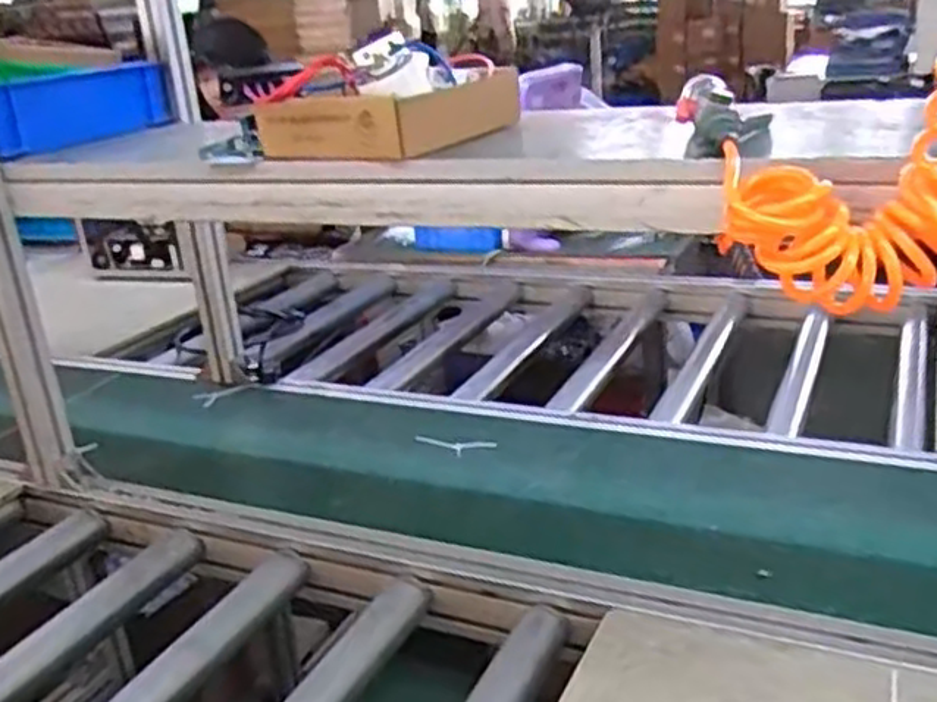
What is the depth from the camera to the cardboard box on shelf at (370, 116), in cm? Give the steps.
Edge pixels: (260, 142), (519, 104)
Actual span parallel to the image plane ≈ 25.7 cm
Span in pixels = √((519 − 260)² + (142 − 104)²) = 262 px
Focal length ≈ 930 px
Depth = focal length × actual span / span in pixels = 930 × 25.7 / 262 = 91.2 cm
